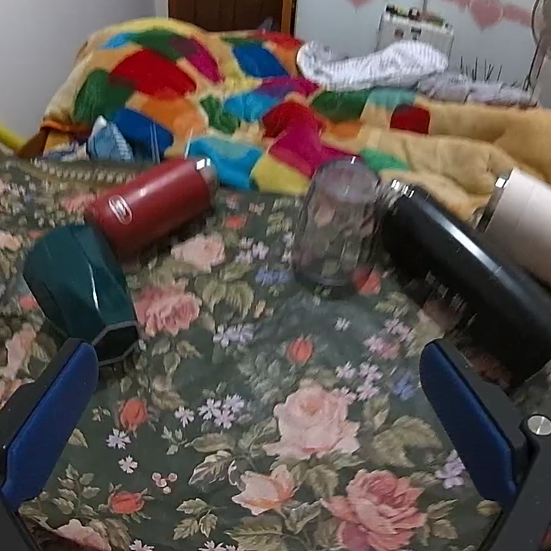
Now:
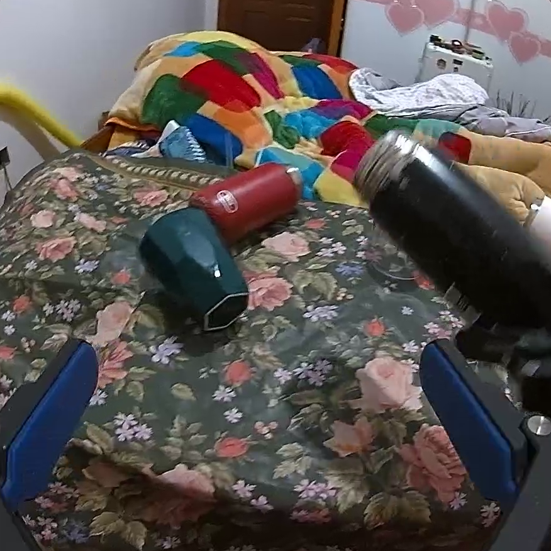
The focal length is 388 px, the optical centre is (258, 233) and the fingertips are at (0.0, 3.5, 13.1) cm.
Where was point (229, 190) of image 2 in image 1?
[124, 196]
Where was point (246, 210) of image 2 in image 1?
[144, 217]
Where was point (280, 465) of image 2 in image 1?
[180, 525]
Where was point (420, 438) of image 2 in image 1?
[356, 487]
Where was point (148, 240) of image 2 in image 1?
[28, 265]
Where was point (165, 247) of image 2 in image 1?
[41, 273]
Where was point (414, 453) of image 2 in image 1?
[348, 506]
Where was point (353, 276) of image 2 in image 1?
[276, 285]
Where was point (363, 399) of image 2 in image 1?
[282, 442]
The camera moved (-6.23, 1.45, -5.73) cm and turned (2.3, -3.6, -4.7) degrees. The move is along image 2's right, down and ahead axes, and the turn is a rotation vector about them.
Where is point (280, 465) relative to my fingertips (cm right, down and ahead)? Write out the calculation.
Same point in image 1: (180, 525)
Lens distortion: too large to triangulate
Depth ≈ 22.6 cm
Right of the camera ≈ 1.4 cm
Down from the camera ≈ 15.6 cm
Offset = (right, down, depth) − fingertips = (1.4, 15.6, 22.6) − (0.0, 3.5, 13.1) = (1.4, 12.1, 9.5) cm
Is that point where the fingertips would close? no
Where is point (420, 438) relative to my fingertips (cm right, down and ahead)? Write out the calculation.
Same point in image 1: (356, 487)
Lens distortion: too large to triangulate
Depth ≈ 23.9 cm
Right of the camera ≈ 11.9 cm
Down from the camera ≈ 15.1 cm
Offset = (right, down, depth) − fingertips = (11.9, 15.1, 23.9) − (0.0, 3.5, 13.1) = (11.9, 11.6, 10.8) cm
Is that point where the fingertips would close? no
